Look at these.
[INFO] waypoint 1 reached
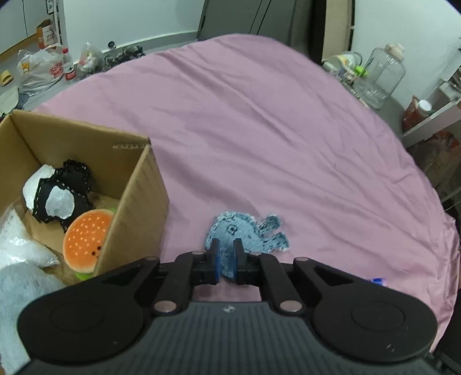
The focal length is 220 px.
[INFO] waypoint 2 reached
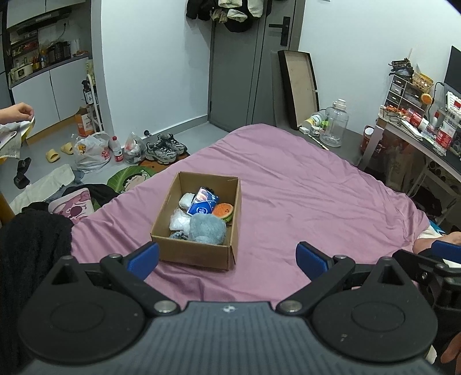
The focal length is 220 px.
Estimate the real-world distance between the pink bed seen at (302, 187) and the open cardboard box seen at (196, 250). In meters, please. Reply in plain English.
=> Looks like 0.398 m.
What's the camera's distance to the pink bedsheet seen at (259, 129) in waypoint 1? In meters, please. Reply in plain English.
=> Close to 0.262 m.
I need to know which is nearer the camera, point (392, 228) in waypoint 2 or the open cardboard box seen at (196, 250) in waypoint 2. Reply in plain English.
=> The open cardboard box seen at (196, 250) in waypoint 2 is closest.
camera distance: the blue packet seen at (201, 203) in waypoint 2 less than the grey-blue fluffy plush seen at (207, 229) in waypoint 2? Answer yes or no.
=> no
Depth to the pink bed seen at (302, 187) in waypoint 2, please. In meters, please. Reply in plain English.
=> Roughly 0.626 m from the viewpoint.
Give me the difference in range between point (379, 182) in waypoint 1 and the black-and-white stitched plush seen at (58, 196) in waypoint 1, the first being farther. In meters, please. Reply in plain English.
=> It's 0.147 m deeper.
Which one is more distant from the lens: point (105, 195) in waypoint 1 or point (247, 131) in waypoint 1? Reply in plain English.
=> Point (247, 131) in waypoint 1 is the more distant one.
